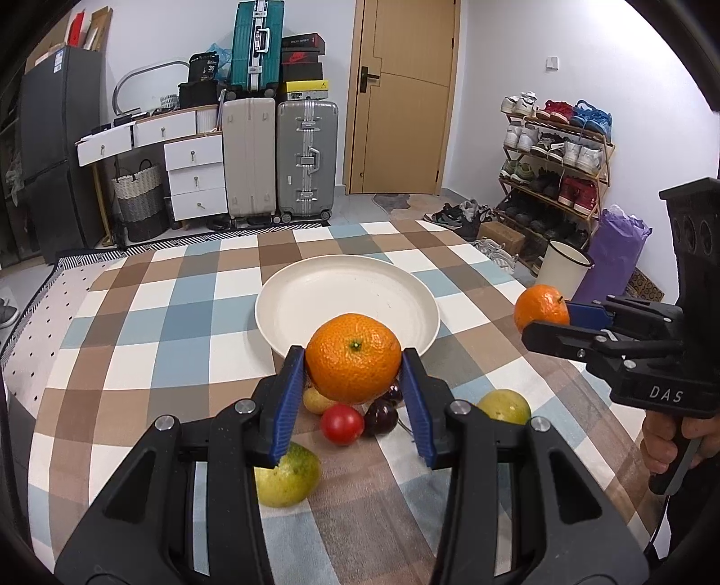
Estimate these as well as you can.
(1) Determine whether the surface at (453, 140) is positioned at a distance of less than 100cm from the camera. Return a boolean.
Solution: false
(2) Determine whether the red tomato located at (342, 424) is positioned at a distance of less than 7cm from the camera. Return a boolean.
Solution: false
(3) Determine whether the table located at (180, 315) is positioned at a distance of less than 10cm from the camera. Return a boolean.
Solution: false
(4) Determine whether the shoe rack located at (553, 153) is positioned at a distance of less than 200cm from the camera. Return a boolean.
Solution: true
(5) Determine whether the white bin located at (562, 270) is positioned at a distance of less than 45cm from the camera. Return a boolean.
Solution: false
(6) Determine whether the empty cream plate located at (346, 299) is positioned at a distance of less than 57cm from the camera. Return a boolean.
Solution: true
